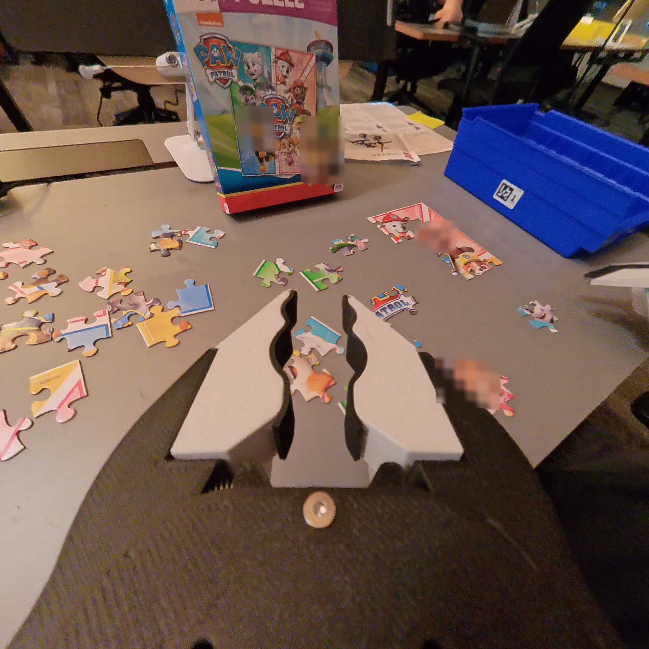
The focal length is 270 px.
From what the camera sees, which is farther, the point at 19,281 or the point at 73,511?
the point at 19,281

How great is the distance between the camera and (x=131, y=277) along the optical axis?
0.296 meters

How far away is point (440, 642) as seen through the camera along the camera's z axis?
37mm

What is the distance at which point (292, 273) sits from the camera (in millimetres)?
326

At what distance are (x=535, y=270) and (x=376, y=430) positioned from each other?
43.6cm

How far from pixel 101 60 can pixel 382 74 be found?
8.248ft

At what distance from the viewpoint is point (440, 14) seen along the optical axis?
1.934m

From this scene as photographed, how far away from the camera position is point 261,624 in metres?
0.038

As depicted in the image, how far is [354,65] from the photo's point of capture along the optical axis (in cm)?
379.8

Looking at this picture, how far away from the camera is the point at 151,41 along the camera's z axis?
0.293 metres

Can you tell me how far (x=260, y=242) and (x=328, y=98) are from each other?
0.674 ft

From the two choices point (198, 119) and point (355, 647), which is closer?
point (355, 647)

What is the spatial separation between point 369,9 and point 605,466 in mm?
638

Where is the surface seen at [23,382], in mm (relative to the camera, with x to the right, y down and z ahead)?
(-242, 47, 218)

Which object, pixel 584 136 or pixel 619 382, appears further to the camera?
pixel 584 136

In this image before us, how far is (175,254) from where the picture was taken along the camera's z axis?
0.324m

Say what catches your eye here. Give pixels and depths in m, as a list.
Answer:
- grey table (228, 245): 0.342 m
- paper sheets (382, 133): 0.588 m

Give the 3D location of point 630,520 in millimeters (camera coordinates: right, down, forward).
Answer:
(249, 159, 221)
